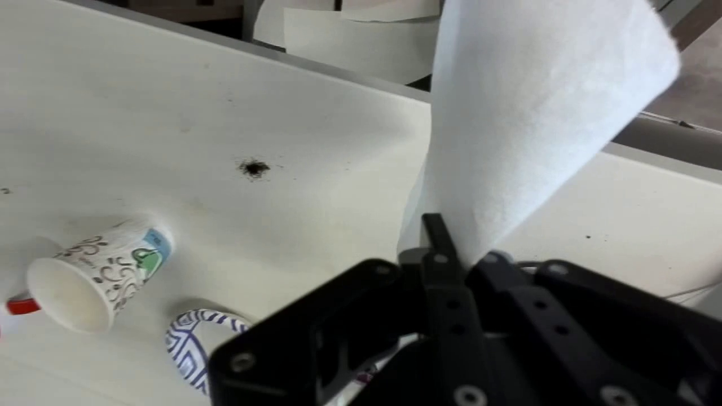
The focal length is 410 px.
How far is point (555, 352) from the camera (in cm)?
8.0
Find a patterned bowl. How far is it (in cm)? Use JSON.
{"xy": [189, 347], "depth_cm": 52.7}
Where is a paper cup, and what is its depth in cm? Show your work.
Location: (111, 272)
Opposite edges: (89, 238), (120, 310)
Size in the image = sqrt((120 - 89)^2 + (310 - 238)^2) = 78 px
True size: about 7.6 cm
Distance = focal length * true size / size in the image = 410 * 7.6 / 78 = 39.9 cm
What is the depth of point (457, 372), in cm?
7.4
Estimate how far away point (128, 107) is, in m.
0.408
